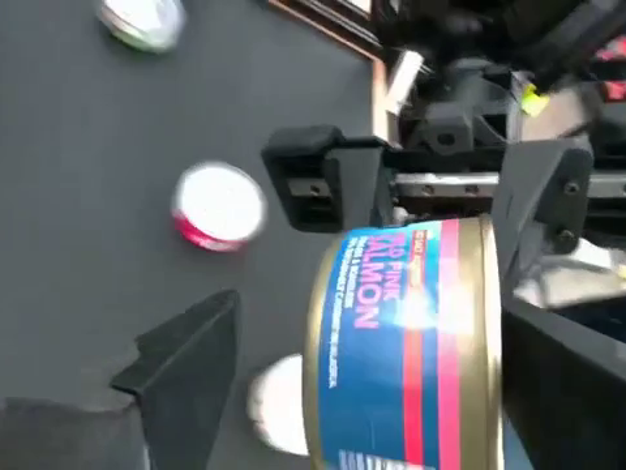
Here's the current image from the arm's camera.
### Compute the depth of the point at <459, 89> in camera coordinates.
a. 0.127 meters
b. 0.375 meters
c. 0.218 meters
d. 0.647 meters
c. 0.218 meters

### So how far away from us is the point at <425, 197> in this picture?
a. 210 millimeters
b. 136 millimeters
a. 210 millimeters

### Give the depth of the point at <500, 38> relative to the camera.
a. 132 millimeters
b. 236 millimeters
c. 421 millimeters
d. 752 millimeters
b. 236 millimeters

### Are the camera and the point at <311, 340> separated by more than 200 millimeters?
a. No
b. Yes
a. No

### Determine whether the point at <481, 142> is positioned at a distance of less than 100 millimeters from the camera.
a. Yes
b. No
b. No

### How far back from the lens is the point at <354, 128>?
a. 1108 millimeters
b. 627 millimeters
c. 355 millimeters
b. 627 millimeters

